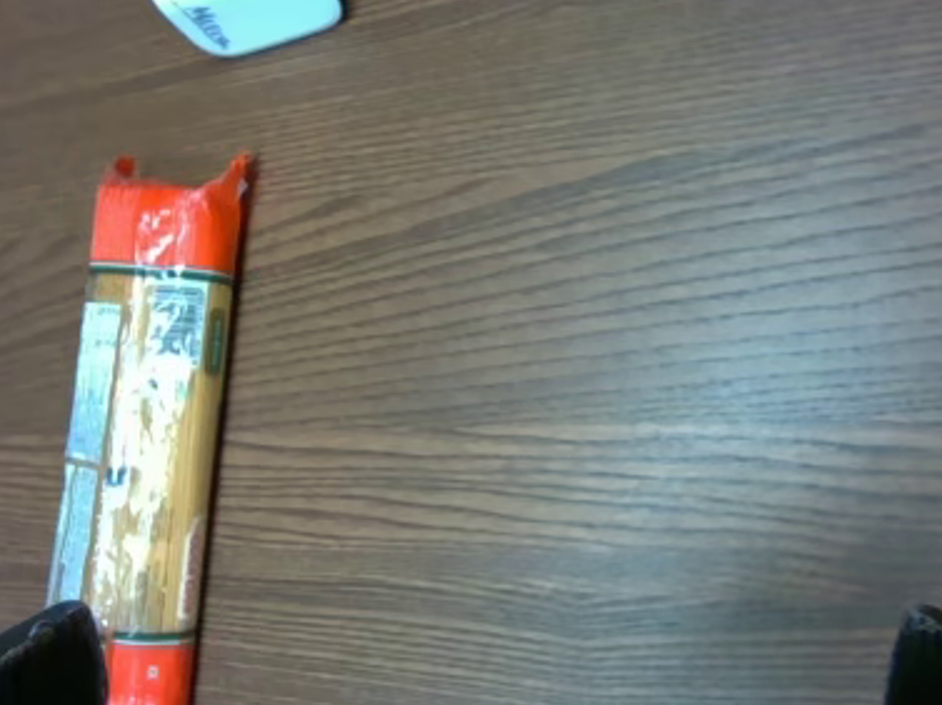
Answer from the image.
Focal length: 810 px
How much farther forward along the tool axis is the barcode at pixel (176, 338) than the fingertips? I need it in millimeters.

295 mm.

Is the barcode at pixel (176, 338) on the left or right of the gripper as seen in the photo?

Left.

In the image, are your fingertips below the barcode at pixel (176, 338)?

Yes.

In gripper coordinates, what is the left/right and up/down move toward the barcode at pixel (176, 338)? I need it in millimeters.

159 mm left, 90 mm down.

